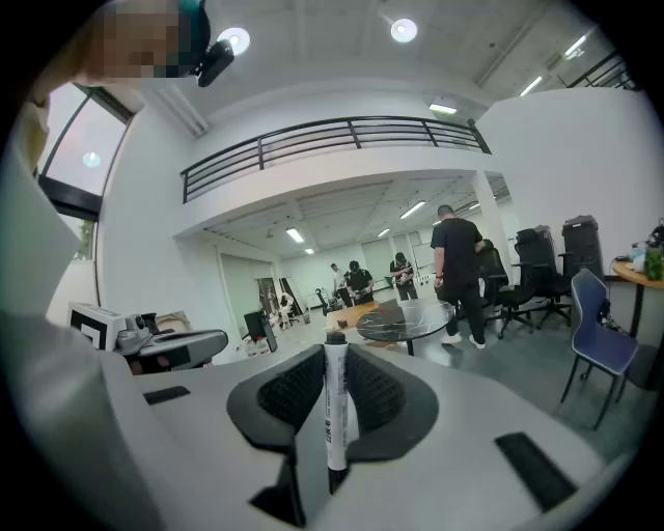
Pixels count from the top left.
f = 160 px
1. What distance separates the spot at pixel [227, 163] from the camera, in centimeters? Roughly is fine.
215 centimeters.
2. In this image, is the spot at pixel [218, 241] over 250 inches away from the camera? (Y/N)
N.
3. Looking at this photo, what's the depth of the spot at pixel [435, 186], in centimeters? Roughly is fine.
335 centimeters.
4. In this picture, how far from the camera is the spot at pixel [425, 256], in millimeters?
6214 millimeters.
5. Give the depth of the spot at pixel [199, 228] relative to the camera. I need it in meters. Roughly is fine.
2.09 meters.
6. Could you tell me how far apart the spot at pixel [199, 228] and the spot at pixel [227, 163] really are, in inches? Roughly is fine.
49 inches.
